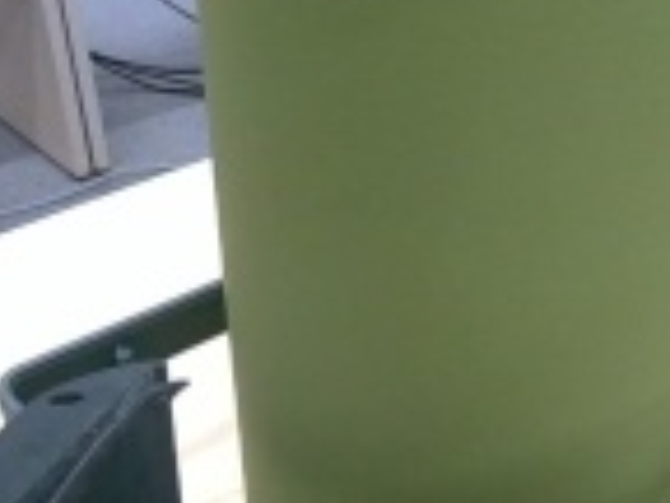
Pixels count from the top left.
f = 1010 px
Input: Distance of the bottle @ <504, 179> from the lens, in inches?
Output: 3.8in
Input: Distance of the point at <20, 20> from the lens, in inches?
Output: 68.1in
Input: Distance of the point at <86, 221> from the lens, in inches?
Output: 15.9in
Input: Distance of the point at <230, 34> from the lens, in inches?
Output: 4.2in
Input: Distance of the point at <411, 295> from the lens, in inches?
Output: 4.1in
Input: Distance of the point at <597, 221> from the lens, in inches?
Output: 3.9in
